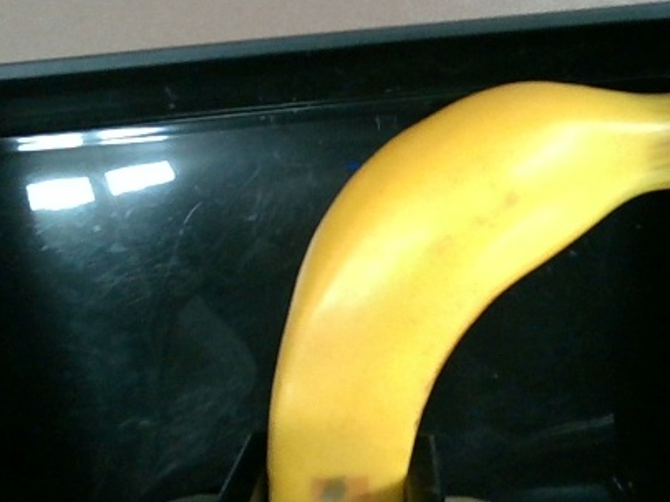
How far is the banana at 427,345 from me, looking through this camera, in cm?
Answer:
Approximately 12.3 cm.
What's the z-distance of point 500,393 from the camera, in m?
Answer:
That's 0.256 m.
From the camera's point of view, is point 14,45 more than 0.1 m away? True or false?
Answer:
True
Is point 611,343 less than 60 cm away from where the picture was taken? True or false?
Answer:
True
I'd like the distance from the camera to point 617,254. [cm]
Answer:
That's 24.4 cm.
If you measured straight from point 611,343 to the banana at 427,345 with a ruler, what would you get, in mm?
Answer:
Close to 159 mm.
